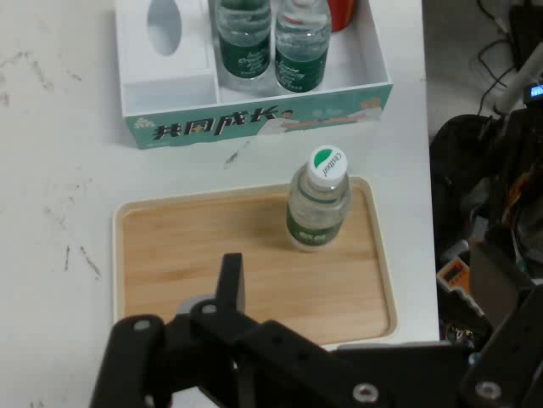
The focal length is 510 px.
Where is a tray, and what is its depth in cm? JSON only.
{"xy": [186, 255], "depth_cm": 57.8}
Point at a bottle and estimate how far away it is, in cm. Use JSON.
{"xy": [319, 208], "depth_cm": 46.1}
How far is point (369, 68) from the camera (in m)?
0.643
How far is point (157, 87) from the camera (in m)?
0.580
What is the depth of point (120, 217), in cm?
58.4
